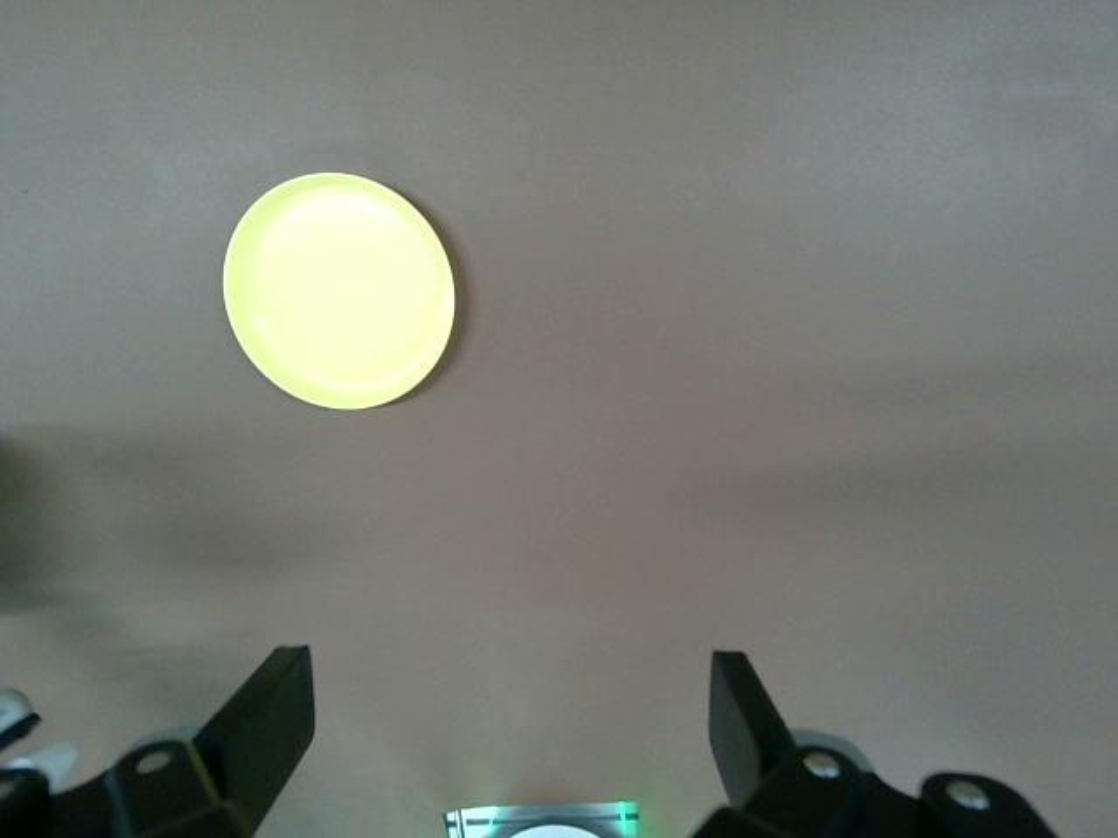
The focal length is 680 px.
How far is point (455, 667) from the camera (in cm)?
63.8
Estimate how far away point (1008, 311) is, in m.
0.540
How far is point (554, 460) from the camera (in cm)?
58.2
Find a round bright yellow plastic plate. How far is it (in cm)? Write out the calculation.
Location: (339, 283)
Edges: (338, 173), (338, 407)
Apparent span = 407 - 173 = 234 px
Physical span ~ 18.4 cm
Distance = focal length * physical span / apparent span = 680 * 18.4 / 234 = 53.5 cm
